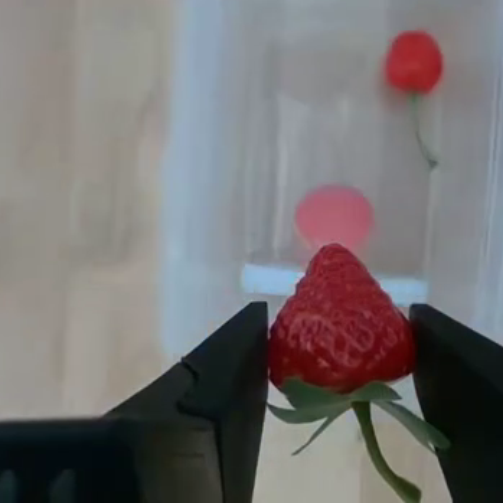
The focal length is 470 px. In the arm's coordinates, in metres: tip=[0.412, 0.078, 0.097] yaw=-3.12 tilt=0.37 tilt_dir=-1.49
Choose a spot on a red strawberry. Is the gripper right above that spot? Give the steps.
Red strawberry: pixel (339, 327)
Going straight down, the gripper lands at: (346, 329)
Error right in the picture ~ -0.003 m
Error up in the picture ~ 0.003 m
Picture right, in the arm's axes = (cos(yaw), sin(yaw)) = (cos(-3.12), sin(-3.12)) = (-1.000, -0.022)
Picture up, in the arm's axes = (-sin(yaw), cos(yaw)) = (0.022, -1.000)
Move = error right * picture right + error up * picture up = -0.003 * (-1.000, -0.022) + 0.003 * (0.022, -1.000) = (0.003, -0.003) m
New position = tip + move = (0.412, 0.078) + (0.003, -0.003) = (0.415, 0.075) m
Distance to move = sqrt(0.003**2 + (-0.003)**2) = 0.004 m
Lined up (within 0.02 m)? 0.004 < 0.02, so yes
